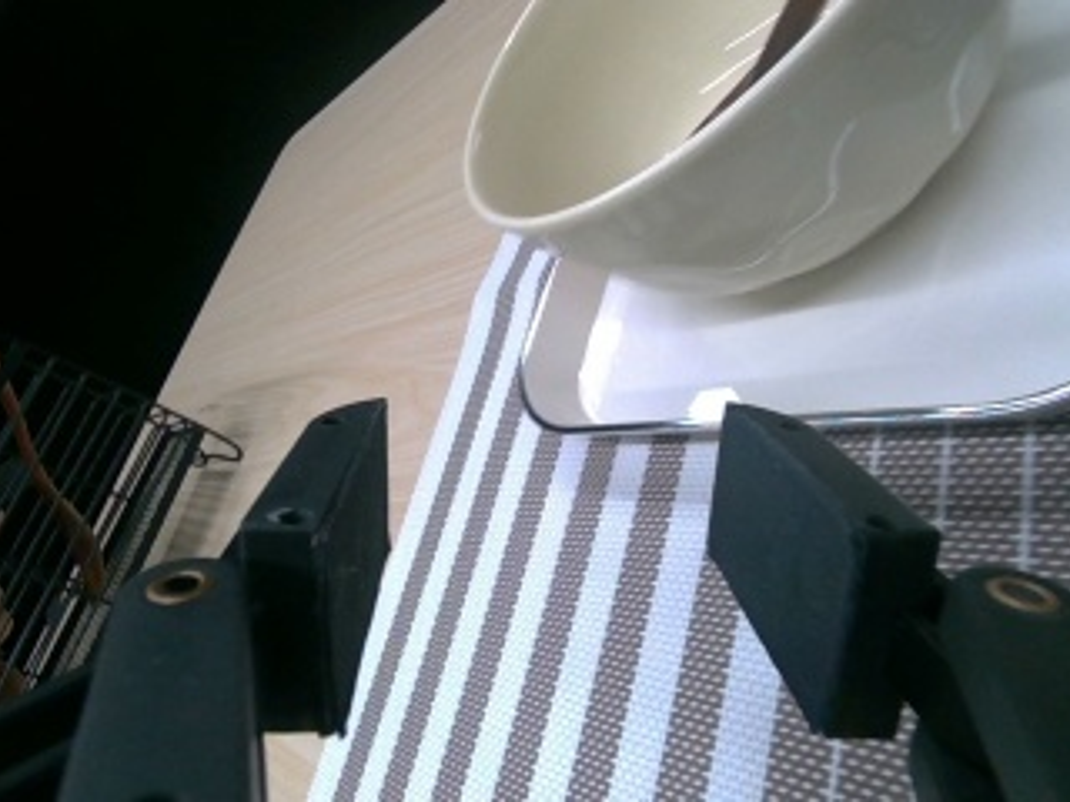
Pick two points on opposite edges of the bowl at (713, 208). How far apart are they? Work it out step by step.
Physical size ≈ 11.0 cm
Edge pixels: (466, 147), (954, 147)
Apparent size = 954 − 466 = 488 px
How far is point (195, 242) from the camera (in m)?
1.297
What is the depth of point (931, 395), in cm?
14.0
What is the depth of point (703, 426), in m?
0.171
